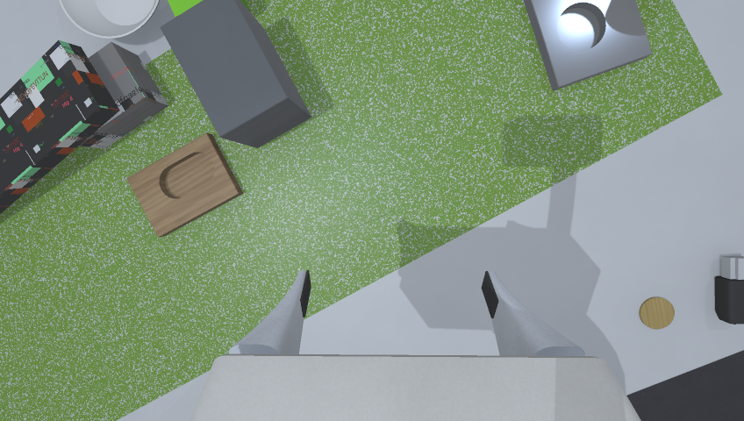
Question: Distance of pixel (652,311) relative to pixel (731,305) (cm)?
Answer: 4.6 cm.

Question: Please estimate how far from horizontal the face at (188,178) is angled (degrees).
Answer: 0 degrees.

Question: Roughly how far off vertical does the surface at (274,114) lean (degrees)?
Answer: 0 degrees.

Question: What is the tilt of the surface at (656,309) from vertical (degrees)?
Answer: 90 degrees.

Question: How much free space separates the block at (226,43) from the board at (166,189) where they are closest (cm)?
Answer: 2.7 cm.

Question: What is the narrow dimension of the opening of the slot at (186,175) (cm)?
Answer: 2.6 cm.

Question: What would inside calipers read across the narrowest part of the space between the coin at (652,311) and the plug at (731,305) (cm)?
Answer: 2.7 cm.

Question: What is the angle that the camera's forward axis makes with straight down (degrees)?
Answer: 5 degrees.

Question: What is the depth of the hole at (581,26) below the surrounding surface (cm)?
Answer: 0.8 cm.

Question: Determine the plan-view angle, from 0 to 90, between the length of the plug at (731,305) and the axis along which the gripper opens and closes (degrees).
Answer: 86 degrees.

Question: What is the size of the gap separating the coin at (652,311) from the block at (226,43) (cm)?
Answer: 28.1 cm.

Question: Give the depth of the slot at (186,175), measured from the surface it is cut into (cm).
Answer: 0.7 cm.

